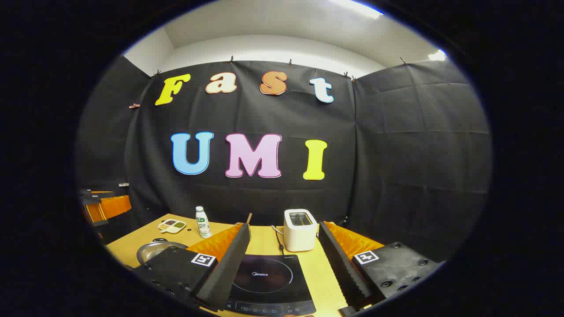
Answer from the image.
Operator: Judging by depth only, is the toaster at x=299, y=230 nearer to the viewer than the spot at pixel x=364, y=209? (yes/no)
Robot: yes
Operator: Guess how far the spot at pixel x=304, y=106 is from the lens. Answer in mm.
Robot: 976 mm
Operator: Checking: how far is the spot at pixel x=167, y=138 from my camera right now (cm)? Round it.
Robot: 73 cm
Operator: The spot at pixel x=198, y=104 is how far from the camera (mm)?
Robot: 821 mm
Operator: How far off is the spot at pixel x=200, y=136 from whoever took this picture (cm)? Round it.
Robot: 84 cm
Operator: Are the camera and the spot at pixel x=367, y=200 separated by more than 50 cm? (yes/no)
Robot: yes
